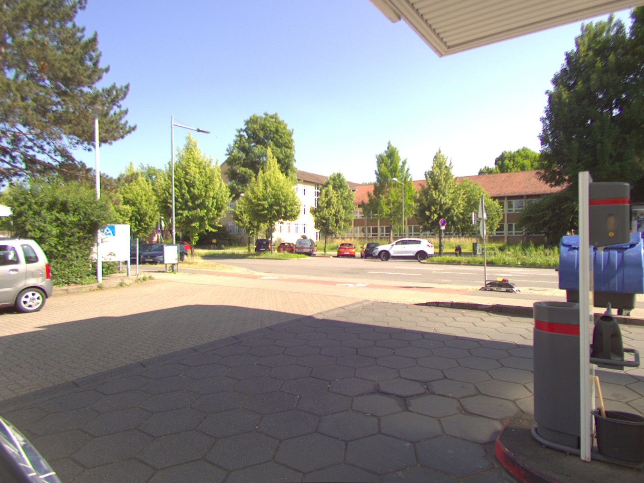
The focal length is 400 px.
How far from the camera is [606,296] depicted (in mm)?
6939

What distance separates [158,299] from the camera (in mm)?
10537

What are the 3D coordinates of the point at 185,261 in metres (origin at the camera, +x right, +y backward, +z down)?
(-9.20, -27.36, 1.33)

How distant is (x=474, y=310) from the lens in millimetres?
7997

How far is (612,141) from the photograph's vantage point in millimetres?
33277

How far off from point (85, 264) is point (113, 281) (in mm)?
1034

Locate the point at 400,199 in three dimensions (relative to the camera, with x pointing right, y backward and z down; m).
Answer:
(10.46, -53.00, -5.45)

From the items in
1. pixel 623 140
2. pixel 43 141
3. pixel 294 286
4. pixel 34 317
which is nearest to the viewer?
pixel 34 317

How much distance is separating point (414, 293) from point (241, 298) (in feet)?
15.7

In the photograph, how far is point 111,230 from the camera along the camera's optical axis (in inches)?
582

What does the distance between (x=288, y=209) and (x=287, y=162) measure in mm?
30197

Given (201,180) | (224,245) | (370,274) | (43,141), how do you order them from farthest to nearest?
(224,245) → (201,180) → (43,141) → (370,274)

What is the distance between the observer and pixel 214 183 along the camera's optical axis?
2892cm

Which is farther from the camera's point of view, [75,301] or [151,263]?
[151,263]

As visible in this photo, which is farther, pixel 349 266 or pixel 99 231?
pixel 349 266

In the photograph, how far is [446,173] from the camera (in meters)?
33.3

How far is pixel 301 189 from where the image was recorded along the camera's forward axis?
76774 millimetres

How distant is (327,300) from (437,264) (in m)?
17.1

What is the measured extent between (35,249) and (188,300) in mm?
4189

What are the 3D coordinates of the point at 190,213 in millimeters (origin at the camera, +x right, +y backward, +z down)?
(-8618, -26544, -1793)

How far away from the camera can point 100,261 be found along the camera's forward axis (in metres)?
13.5

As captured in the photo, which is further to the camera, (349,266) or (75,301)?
(349,266)

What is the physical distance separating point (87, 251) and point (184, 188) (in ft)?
44.8
